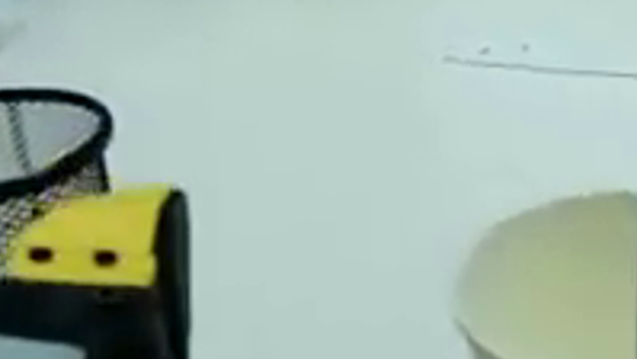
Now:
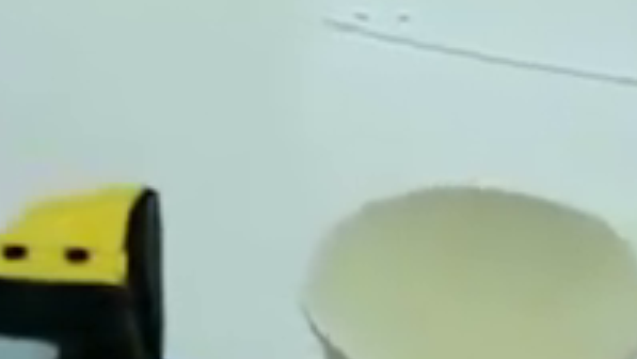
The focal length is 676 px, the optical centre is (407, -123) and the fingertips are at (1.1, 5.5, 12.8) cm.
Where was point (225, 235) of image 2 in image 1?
[371, 269]
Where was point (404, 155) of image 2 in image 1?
[537, 173]
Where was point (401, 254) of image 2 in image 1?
[545, 266]
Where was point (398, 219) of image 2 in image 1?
[536, 231]
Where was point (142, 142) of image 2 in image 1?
[284, 188]
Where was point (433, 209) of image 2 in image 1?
[569, 218]
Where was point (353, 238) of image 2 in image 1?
[496, 255]
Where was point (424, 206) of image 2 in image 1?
[559, 217]
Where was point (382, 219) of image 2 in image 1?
[520, 233]
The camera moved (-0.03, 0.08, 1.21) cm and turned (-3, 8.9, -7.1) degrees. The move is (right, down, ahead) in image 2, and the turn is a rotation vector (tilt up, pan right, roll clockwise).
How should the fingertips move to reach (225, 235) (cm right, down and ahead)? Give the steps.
Match in image 1: (371, 269)
Lens distortion: too large to triangulate
Depth by eye ≈ 24.2 cm
Right of the camera ≈ -7.5 cm
Down from the camera ≈ 14.7 cm
Offset = (right, down, depth) - fingertips = (-7.5, 14.7, 24.2) - (1.1, 5.5, 12.8) = (-8.6, 9.2, 11.4) cm
Would closing now pinch that exact spot? no
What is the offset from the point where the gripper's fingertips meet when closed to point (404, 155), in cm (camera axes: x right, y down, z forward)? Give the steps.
Match in image 1: (537, 173)
Lens distortion: too large to triangulate
Depth by eye ≈ 32.7 cm
Right of the camera ≈ -0.1 cm
Down from the camera ≈ 14.3 cm
Offset = (right, down, depth) - fingertips = (-0.1, 14.3, 32.7) - (1.1, 5.5, 12.8) = (-1.2, 8.8, 19.9) cm
Would closing now pinch that exact spot? no
